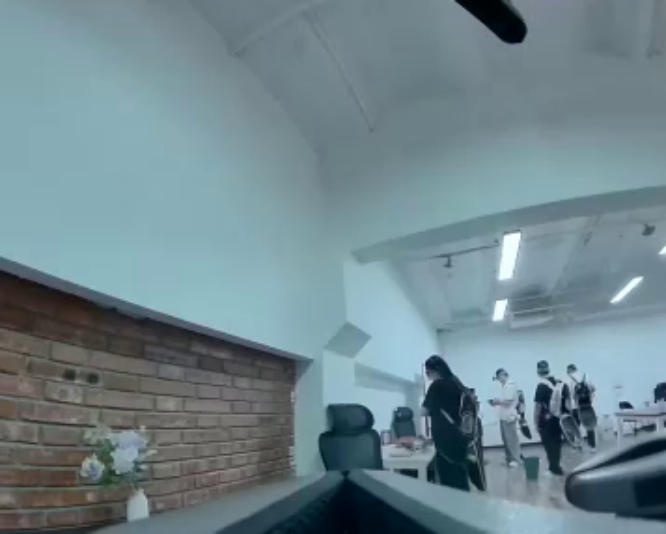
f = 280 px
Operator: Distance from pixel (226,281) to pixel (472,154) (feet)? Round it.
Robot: 5 feet.
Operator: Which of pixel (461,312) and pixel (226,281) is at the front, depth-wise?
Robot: Pixel (226,281).
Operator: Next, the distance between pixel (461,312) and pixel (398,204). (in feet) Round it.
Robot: 14 feet.
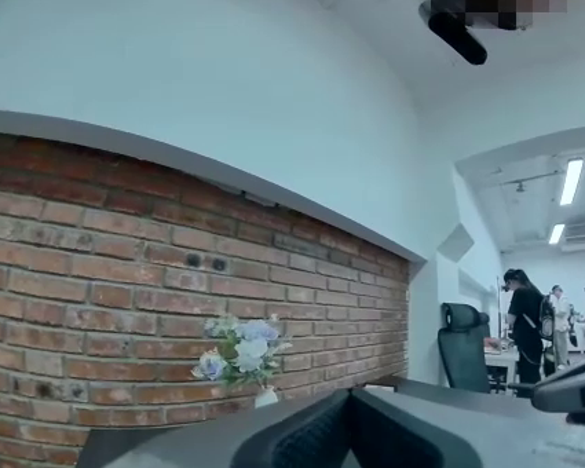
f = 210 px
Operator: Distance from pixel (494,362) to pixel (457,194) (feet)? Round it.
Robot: 4 feet.
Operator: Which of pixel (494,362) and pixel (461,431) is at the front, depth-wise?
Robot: Pixel (461,431).
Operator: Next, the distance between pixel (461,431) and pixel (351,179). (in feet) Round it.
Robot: 3 feet.
